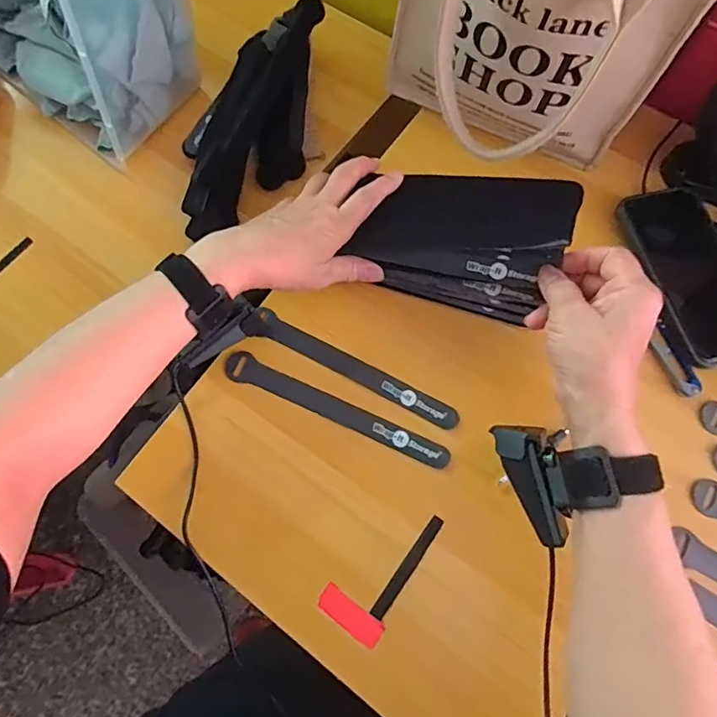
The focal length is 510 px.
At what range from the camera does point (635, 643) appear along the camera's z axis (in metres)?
0.300

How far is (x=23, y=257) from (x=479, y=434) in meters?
0.495

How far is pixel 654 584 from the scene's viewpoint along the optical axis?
0.980 ft

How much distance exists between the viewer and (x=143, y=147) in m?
0.534

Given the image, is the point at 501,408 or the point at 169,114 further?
the point at 169,114

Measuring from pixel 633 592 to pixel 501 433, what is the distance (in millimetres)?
117

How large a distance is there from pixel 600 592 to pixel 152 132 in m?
0.583

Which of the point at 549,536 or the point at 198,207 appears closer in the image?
the point at 549,536

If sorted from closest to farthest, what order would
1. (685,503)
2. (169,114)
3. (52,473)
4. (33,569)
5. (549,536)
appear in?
(52,473), (549,536), (685,503), (169,114), (33,569)

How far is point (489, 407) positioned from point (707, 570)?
19.2 cm

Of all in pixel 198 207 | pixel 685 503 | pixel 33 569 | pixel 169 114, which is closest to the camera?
pixel 685 503

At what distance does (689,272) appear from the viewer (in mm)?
641

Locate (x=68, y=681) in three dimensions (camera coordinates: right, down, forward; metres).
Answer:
(-0.484, 0.532, 0.865)

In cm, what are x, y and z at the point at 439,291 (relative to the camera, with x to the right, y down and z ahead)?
(6.8, -5.9, 43.5)

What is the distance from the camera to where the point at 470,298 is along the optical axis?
0.435 m

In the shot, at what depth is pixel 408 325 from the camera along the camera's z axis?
1.449 ft

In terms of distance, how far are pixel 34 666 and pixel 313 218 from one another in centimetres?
93.5

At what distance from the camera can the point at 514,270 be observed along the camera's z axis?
15.44 inches

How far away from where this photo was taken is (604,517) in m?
0.317

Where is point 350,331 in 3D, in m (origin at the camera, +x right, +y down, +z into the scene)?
(-0.008, -0.026, 0.450)

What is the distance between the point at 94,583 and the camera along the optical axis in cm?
90.4

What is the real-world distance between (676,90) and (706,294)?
0.249m
